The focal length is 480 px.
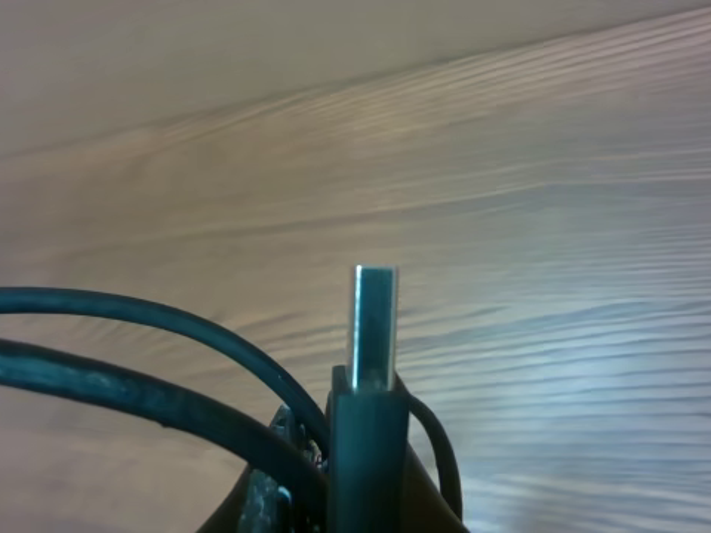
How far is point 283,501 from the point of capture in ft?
0.205

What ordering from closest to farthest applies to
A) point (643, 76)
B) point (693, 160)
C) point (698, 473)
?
point (698, 473) < point (693, 160) < point (643, 76)

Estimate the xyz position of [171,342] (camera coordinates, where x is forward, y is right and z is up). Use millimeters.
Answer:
(470, -181, -75)

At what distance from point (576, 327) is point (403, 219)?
0.545ft

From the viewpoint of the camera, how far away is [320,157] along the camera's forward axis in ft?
1.604

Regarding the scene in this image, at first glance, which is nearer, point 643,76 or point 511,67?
point 643,76

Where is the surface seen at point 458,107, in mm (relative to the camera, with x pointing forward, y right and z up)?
(452, 97, 150)

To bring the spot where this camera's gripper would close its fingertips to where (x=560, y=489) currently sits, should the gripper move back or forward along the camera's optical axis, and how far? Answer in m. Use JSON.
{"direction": "forward", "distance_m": 0.220}

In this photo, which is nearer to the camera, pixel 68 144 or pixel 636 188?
pixel 636 188

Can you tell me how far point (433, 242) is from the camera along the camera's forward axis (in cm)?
41.1

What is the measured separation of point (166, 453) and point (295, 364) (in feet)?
0.474

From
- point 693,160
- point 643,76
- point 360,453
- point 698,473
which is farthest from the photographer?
point 643,76

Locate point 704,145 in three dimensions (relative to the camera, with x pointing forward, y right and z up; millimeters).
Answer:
(361, 262, 91)

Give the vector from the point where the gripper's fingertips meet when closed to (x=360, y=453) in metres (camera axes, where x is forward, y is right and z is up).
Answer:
(-0.030, 0.002, 0.009)

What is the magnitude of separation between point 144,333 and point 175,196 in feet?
0.525

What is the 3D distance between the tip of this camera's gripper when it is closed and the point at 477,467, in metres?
0.277

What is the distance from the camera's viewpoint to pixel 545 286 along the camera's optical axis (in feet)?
1.196

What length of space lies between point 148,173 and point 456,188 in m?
0.374

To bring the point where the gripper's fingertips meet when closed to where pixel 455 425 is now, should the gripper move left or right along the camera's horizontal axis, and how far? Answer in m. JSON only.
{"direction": "right", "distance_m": 0.074}

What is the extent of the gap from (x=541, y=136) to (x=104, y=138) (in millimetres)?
545

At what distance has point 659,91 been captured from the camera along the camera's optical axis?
388mm

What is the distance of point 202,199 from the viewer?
52.7 cm

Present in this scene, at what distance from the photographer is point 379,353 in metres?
0.068

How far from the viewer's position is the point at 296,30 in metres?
0.460

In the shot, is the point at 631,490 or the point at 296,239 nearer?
the point at 631,490

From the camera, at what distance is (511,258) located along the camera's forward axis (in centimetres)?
38.1

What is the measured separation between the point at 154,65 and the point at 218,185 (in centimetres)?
14.7
